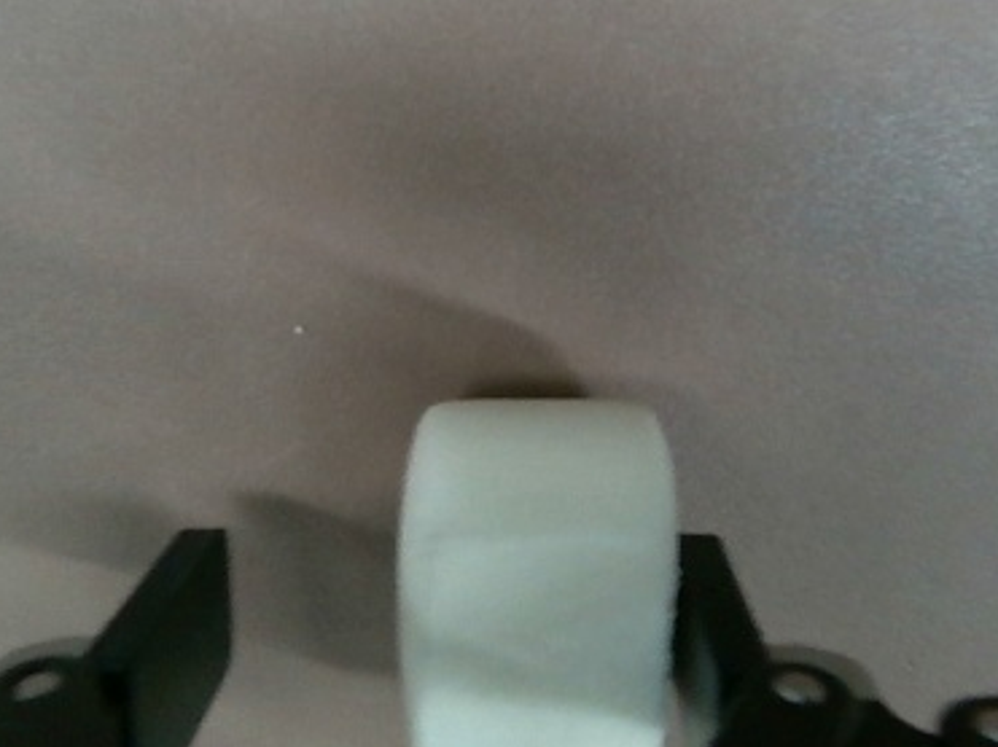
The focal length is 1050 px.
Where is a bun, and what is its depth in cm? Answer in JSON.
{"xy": [536, 600], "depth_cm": 13.2}
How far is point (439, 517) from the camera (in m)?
0.134
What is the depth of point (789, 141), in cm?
15.9
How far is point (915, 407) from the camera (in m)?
0.173
